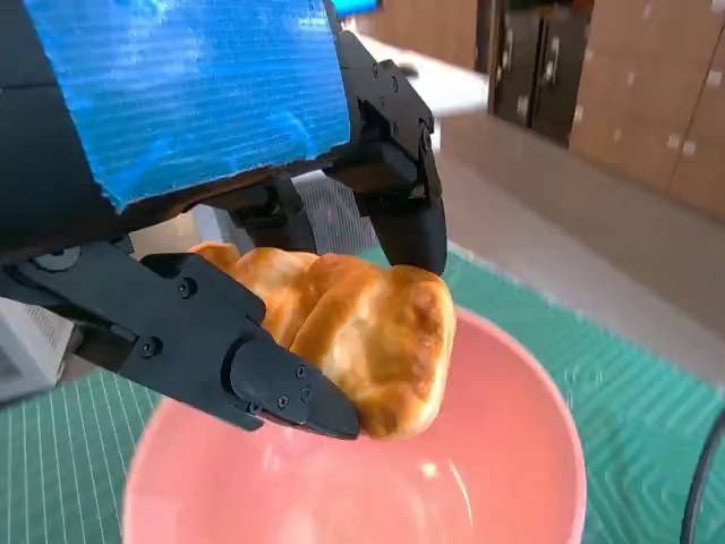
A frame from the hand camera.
Could you estimate how far the bread at (x=363, y=329) is from the camera? 12.5 centimeters
Is the point at (x=492, y=527) at a shallower depth than the point at (x=340, y=308)? Return a boolean. false
The point at (x=581, y=475) or the point at (x=677, y=520): which one is nearer the camera? the point at (x=581, y=475)
The point at (x=644, y=419) is how far from the camera? 30.1 centimeters
Distance of the point at (x=43, y=519) from the lens? 27.6 centimeters
Under 40 centimeters from the camera, the point at (x=458, y=523)? Return a boolean. true
